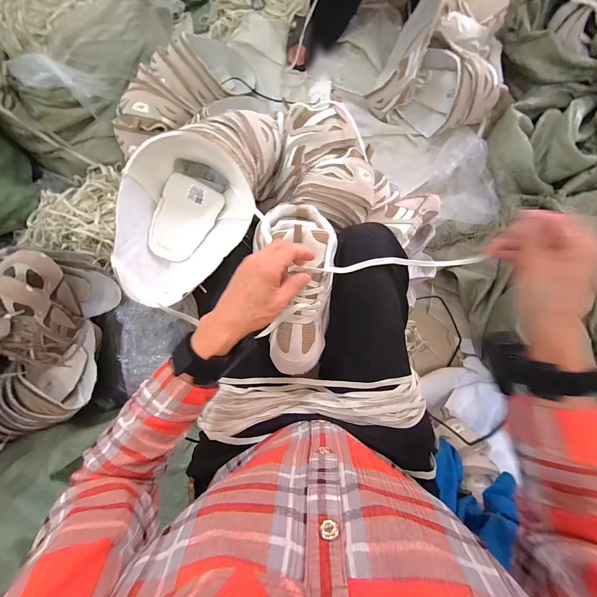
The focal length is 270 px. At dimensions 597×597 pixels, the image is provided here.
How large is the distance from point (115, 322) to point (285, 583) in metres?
0.687

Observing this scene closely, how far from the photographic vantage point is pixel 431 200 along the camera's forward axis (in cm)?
58.9

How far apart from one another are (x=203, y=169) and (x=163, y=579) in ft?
1.738

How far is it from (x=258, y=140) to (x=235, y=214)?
14.0cm

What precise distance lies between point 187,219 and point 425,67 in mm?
767

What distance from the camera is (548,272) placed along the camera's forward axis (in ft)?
0.792

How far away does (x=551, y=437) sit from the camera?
25.2 centimetres

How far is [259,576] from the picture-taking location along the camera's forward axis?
14.9 cm

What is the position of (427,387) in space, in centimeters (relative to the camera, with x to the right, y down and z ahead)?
(35.2, 24.4, 72.7)

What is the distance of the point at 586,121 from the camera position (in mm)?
655

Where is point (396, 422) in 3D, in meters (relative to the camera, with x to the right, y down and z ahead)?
(0.133, 0.167, 0.360)

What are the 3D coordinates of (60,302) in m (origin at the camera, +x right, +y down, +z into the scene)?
(-0.528, 0.010, 0.592)

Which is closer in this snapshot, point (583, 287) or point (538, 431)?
point (583, 287)

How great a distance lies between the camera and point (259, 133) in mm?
451

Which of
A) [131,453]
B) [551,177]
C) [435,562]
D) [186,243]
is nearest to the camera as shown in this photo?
[435,562]

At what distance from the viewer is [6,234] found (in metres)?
0.725

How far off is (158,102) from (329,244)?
25.99 inches

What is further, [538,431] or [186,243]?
[186,243]

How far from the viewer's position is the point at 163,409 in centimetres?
26.0

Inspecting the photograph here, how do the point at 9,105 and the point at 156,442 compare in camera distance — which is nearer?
the point at 156,442

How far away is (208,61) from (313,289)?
92.1cm

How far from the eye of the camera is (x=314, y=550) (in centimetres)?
16.6

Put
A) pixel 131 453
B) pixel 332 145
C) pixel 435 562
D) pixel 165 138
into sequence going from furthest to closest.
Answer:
pixel 332 145 > pixel 165 138 > pixel 131 453 > pixel 435 562
